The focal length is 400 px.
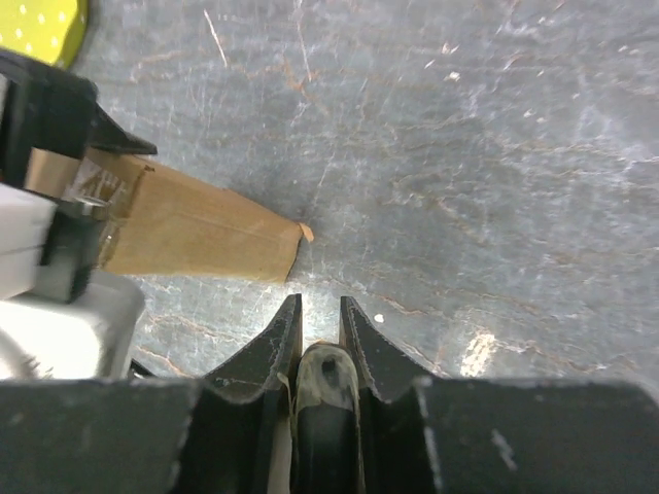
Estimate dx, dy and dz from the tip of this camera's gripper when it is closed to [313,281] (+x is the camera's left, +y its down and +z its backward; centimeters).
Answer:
(1.0, 0.7, -19.0)

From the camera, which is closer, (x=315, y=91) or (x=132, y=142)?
(x=132, y=142)

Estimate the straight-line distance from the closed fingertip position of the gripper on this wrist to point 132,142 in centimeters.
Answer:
11.6

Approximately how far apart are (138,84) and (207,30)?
9.1cm

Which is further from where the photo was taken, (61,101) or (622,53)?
(622,53)

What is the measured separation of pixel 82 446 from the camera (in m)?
0.031

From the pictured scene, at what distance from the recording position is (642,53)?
28.7cm

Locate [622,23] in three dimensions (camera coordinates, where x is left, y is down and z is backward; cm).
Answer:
(-21.6, -16.5, -29.2)

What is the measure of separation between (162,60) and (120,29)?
0.070 m

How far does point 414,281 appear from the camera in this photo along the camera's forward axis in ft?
1.039

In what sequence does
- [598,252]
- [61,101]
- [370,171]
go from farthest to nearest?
[370,171] > [598,252] > [61,101]

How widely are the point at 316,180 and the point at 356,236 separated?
0.060 m

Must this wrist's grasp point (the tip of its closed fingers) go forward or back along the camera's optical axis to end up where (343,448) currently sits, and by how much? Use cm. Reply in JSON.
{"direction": "back", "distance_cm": 6.5}

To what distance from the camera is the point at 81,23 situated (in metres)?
0.426

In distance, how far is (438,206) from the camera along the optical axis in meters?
0.317

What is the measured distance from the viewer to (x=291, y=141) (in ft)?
1.170

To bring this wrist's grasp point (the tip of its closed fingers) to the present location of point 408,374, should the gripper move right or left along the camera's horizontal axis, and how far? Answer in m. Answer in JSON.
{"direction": "right", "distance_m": 0.019}

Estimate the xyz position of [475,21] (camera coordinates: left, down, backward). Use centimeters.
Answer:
(-11.9, -18.3, -32.2)

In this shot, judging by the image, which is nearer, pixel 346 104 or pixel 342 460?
pixel 342 460

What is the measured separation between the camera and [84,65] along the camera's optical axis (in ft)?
1.421

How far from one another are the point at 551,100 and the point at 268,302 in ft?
0.904

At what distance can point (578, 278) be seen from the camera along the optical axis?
0.285m

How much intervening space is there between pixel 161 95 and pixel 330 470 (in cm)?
41.2

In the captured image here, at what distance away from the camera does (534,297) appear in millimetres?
292

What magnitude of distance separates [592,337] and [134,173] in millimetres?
304

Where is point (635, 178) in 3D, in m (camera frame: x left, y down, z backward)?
(-0.217, -0.049, -0.281)

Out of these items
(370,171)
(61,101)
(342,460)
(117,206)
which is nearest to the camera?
(342,460)
